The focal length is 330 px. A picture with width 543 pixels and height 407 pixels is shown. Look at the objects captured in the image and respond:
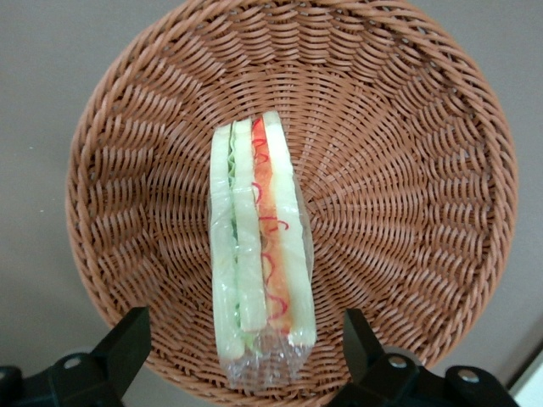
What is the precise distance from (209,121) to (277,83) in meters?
0.057

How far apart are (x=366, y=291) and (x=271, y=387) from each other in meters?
0.106

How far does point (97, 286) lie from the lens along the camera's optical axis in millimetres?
221

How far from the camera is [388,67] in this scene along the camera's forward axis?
218mm

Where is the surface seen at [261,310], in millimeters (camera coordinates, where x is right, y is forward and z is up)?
(-6, 153, -48)

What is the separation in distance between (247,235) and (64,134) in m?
0.187

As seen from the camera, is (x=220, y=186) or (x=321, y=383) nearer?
(x=220, y=186)

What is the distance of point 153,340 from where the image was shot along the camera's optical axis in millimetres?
241

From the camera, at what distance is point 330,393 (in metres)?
0.245

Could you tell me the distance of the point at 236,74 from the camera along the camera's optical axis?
9.29 inches

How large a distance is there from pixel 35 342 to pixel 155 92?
0.816ft

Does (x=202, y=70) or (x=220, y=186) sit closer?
(x=220, y=186)

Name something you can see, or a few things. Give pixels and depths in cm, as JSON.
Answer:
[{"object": "wrapped triangular white-bread sandwich", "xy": [256, 246], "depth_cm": 16.5}, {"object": "round reddish-brown wicker basket", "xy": [407, 170], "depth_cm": 24.8}]

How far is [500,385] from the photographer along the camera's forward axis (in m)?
0.093

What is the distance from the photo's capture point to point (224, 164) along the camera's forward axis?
19.5 centimetres

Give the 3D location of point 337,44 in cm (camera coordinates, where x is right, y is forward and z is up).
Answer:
(4.2, 21.6, 10.8)

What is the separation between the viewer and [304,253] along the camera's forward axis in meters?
0.166

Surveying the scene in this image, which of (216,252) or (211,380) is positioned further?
(211,380)
